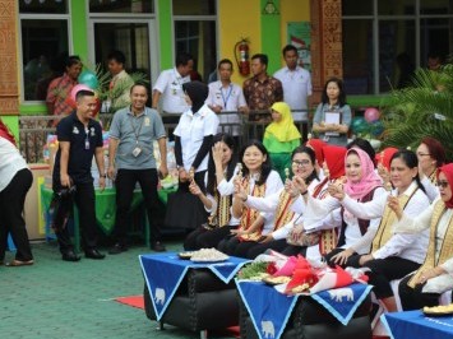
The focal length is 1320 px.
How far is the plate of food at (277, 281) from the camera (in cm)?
882.0
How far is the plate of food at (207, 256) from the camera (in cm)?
998.8
